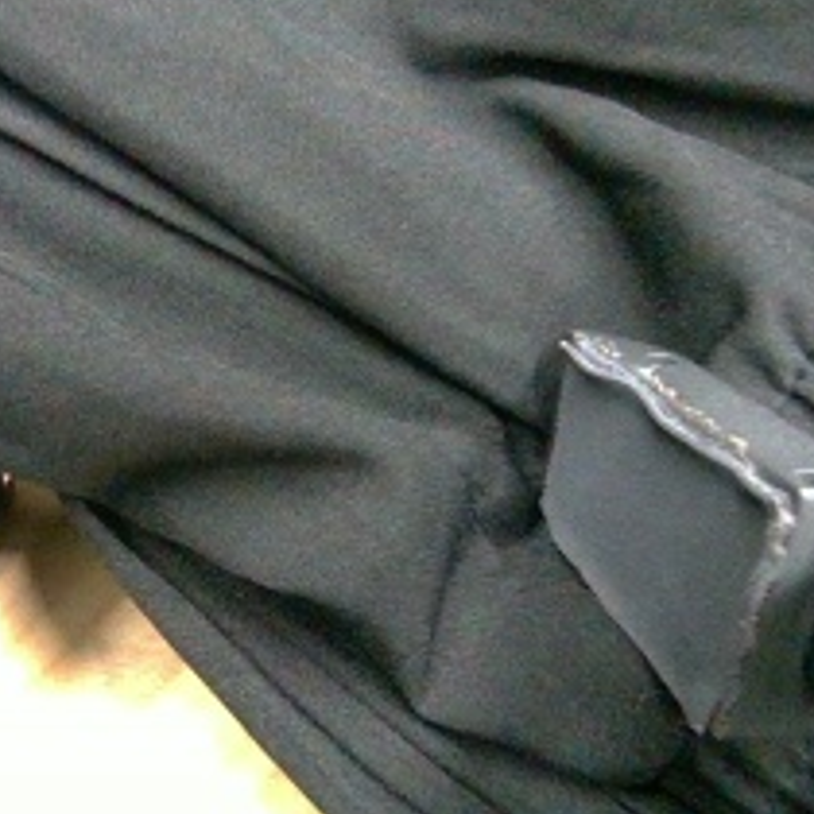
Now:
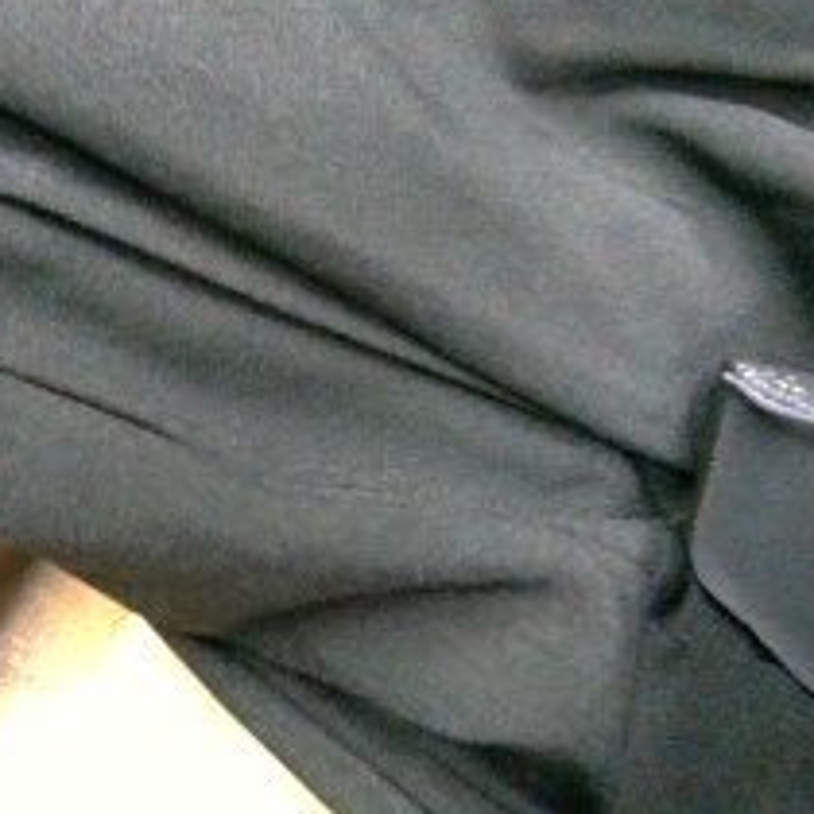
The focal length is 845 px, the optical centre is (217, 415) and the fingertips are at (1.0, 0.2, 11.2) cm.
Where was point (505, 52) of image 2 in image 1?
[720, 8]
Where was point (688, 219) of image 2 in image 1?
out of view
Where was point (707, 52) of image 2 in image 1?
out of view
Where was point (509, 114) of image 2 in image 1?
[704, 56]
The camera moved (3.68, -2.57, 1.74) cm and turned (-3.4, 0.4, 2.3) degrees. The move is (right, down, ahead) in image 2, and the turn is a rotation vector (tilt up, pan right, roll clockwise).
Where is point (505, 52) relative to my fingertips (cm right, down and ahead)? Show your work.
Match in image 1: (720, 8)
Lens distortion: small
With the camera's turn undone = (720, 8) rotated by (3.4, -0.4, -2.3) degrees = (710, -74)
Parallax in x = 710 - 505 = 205 px
Pixels from centre = 710 - 217 = 493 px
Depth = (focal length · move right - pixels from centre · move ahead) / parallax = (845 · 3.68 - 493 · 1.74) / 205 = (3109.6 - 857.82) / 205 = 2251.78 / 205 = 11.0 cm
Right of the camera = (x - centre x) · depth / focal length = (505 - 217) · 11.0 / 845 = 3.7 cm
Down from the camera = (y - centre y) · depth / focal length = (52 - 415) · 11.0 / 845 = -4.7 cm
From the fingertips = (right, down, depth) - fingertips = (3.7, -4.7, 11.0) - (1.0, 0.2, 11.2) = (2.7, -4.9, -0.2) cm
If I closed now, would that point be between the fingertips? no
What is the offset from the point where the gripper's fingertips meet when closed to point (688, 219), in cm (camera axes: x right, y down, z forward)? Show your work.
Match in image 1: out of view, so can't triangulate
Estimated depth ≈ 10.5 cm
Right of the camera = (x - centre x) · depth / focal length = (688 - 217) · 10.5 / 845 = 5.9 cm
Down from the camera = (y - centre y) · depth / focal length = (219 - 415) · 10.5 / 845 = -2.4 cm
From the fingertips = (right, down, depth) - fingertips = (5.9, -2.4, 10.5) - (1.0, 0.2, 11.2) = (4.9, -2.6, -0.7) cm
If I closed now, would that point be between the fingertips? no
